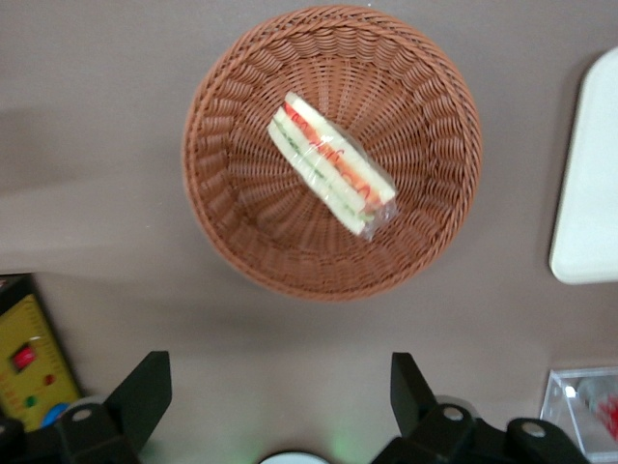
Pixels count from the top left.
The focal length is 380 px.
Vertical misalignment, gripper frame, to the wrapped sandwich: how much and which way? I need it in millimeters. up: 89
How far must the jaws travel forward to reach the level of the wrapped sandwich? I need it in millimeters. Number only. 177
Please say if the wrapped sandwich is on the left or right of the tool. right
